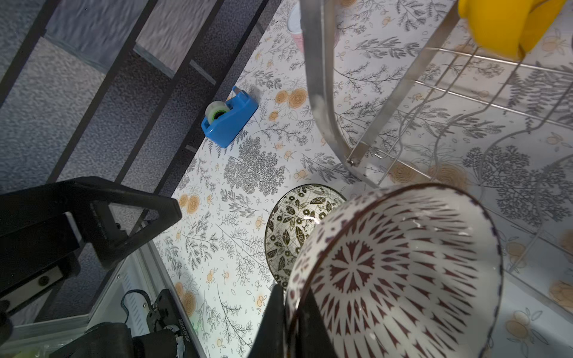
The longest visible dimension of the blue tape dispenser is twelve centimetres.
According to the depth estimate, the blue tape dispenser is forty-one centimetres from the camera.
